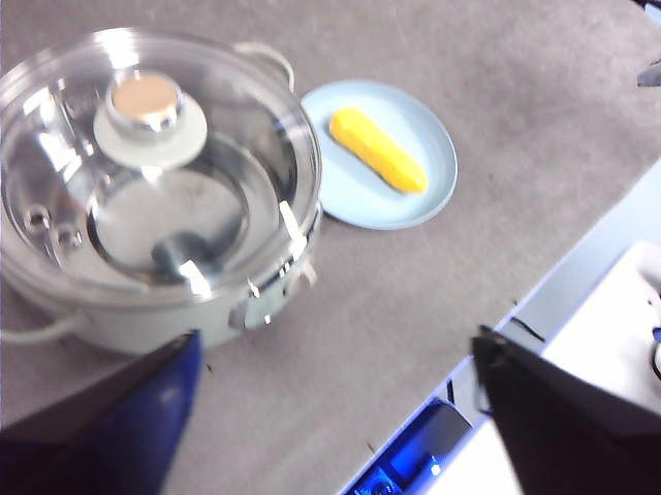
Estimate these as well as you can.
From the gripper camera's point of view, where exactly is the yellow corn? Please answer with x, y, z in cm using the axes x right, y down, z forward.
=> [4.3, -10.9, 51.7]
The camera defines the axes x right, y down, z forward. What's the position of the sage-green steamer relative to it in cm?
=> [-13.9, 4.8, 30.9]
